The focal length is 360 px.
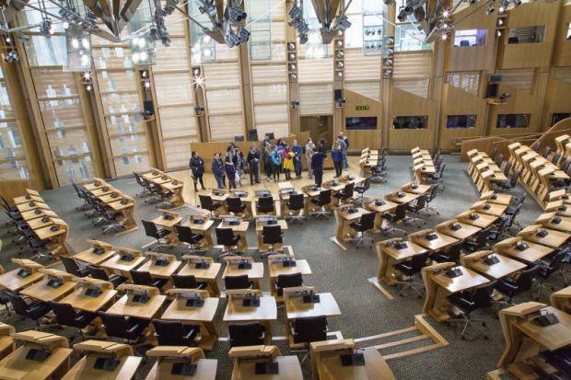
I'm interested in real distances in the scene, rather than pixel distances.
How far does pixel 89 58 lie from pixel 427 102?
52.3 ft

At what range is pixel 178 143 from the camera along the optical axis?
1838cm

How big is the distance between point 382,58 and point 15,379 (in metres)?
19.1

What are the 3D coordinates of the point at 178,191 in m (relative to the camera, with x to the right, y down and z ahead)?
(-3.92, 0.07, 13.10)

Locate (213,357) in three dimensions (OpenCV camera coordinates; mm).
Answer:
(-1179, 2734, 5844)

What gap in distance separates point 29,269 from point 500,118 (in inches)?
819

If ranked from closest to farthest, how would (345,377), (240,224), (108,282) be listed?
(345,377), (108,282), (240,224)

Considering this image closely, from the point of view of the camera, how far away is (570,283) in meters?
7.33

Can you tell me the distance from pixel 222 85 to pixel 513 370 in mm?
16418

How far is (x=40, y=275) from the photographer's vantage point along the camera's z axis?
7.34 meters

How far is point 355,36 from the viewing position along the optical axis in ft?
61.8

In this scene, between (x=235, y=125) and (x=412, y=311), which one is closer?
(x=412, y=311)

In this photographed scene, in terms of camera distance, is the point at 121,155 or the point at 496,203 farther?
the point at 121,155

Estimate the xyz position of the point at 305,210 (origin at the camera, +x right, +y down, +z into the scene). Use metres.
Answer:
(0.65, 0.67, 11.81)

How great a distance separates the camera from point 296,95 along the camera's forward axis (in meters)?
19.1

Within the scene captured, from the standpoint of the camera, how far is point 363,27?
17484mm

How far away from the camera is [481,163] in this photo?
13836mm

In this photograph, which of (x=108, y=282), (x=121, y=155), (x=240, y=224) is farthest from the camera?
(x=121, y=155)

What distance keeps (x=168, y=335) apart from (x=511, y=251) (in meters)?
6.55

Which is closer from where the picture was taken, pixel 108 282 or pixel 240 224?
pixel 108 282

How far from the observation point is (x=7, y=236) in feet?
37.9

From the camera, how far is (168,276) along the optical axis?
697 centimetres

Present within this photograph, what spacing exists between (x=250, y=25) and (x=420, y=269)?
12.8 m
